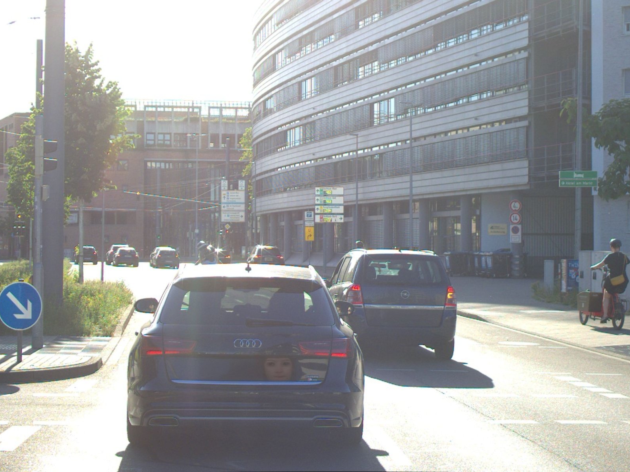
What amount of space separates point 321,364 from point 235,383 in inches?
24.5

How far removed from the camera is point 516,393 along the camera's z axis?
54.6 ft

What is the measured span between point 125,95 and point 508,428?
952 inches

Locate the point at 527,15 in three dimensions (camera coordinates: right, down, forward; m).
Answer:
(10.33, -10.69, 65.67)

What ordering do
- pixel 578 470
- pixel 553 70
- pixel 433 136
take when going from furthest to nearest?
pixel 433 136, pixel 553 70, pixel 578 470

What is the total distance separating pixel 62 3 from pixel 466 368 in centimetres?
1097

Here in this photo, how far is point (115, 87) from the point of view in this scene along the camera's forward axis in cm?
3545

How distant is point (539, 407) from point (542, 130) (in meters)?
50.2

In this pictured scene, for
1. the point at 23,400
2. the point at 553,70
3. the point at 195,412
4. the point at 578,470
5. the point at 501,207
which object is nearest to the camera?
the point at 195,412

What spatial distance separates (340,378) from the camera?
9454 millimetres

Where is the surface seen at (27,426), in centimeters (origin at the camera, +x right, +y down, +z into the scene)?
(-256, 169, 1206)

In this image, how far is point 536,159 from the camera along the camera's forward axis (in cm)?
6429

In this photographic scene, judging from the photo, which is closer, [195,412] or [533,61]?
[195,412]

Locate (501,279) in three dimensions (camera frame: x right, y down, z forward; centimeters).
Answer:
(918, 215, 6640)

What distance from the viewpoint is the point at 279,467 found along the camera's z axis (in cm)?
1000

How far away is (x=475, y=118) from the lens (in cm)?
7081

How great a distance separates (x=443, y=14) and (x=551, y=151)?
48.3 feet

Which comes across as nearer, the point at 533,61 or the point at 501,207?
the point at 533,61

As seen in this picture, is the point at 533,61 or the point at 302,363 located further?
the point at 533,61

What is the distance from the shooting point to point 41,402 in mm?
14270

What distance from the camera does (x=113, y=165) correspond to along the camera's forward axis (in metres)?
34.5

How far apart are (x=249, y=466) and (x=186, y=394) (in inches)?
30.9

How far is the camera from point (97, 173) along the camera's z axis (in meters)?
34.4
